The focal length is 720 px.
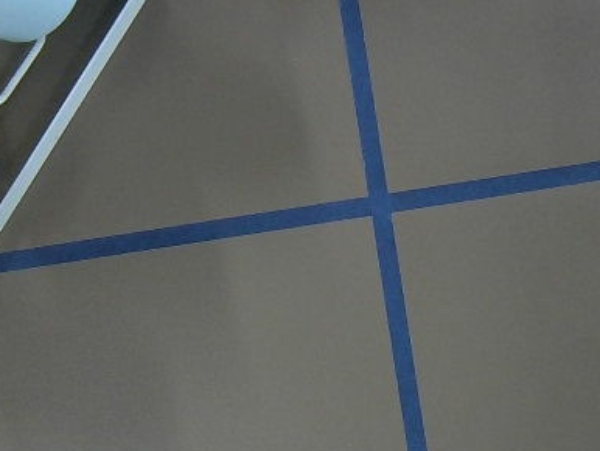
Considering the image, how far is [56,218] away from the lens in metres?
0.374

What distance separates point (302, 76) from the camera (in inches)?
14.52

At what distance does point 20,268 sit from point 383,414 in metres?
0.196

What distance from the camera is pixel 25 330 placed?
373 millimetres

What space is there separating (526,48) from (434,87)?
0.050 m

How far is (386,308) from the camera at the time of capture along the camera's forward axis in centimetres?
36.0

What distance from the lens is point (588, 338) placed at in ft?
1.156

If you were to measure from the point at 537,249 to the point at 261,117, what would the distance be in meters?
0.154

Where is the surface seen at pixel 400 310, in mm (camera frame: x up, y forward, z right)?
(-43, 360, 50)

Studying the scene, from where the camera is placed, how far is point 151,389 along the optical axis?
367 millimetres

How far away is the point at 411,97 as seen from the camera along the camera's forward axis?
365mm

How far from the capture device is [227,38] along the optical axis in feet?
1.221

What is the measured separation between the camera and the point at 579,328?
1.158 ft

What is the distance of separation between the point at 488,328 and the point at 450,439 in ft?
0.194

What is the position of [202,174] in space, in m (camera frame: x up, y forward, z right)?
(0.025, 0.370, -0.048)

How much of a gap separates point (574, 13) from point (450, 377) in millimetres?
193

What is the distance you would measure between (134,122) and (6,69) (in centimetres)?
6.8

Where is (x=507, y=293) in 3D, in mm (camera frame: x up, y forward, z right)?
(-34, 356, 104)
